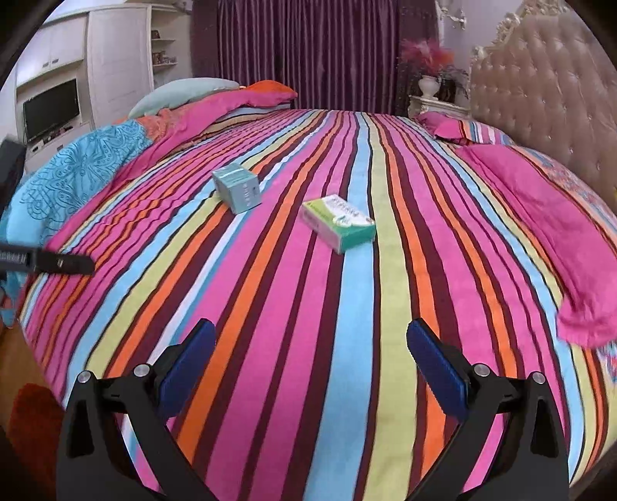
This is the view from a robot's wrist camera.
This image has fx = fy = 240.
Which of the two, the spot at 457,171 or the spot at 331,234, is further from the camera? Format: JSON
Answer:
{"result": "spot at 457,171"}
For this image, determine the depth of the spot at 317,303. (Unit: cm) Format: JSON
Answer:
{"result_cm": 21.0}
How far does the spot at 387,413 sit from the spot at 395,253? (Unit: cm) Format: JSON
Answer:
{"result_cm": 17.5}
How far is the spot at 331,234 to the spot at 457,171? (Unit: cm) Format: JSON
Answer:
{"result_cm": 44.7}
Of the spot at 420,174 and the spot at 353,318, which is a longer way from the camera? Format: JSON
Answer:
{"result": "spot at 420,174"}
